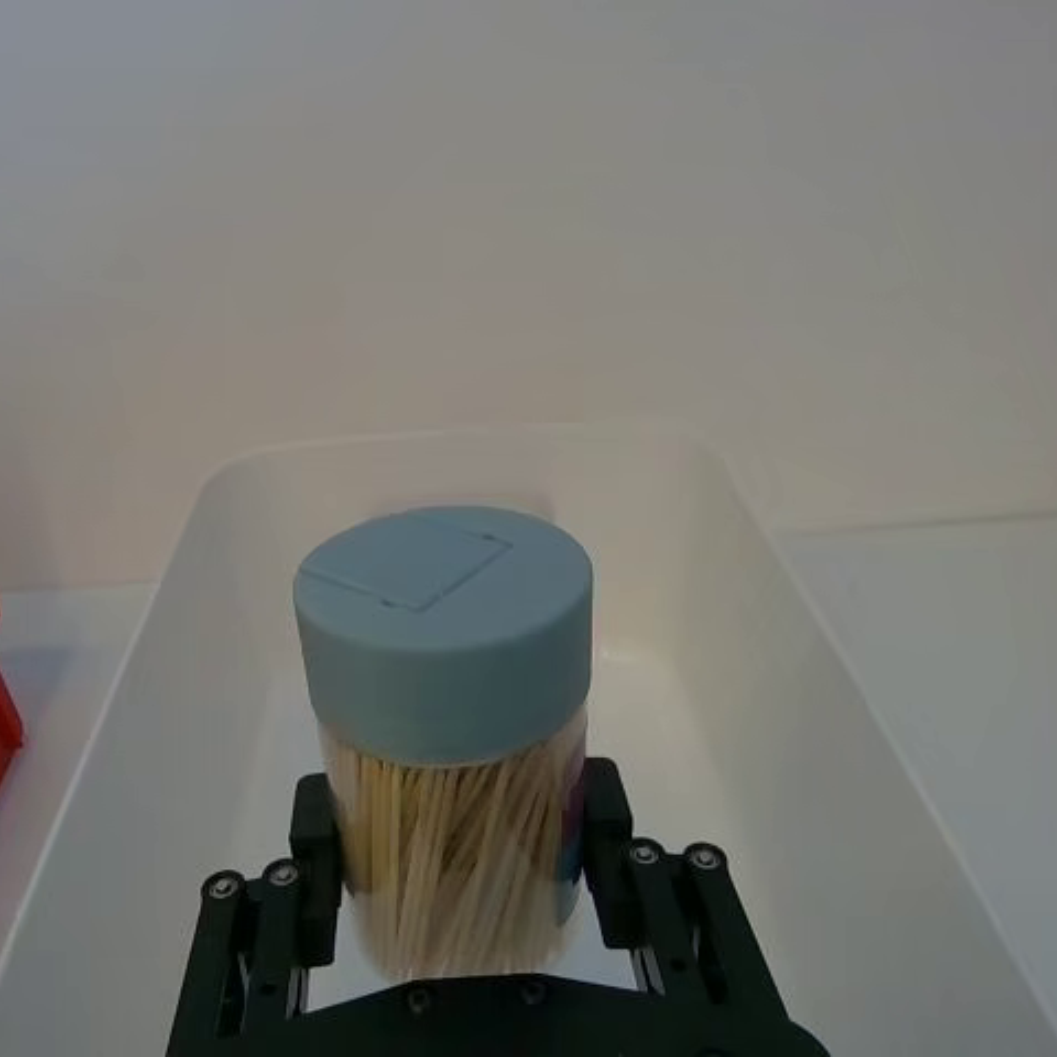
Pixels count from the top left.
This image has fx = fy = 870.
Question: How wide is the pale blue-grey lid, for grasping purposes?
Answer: Something like 4.2cm.

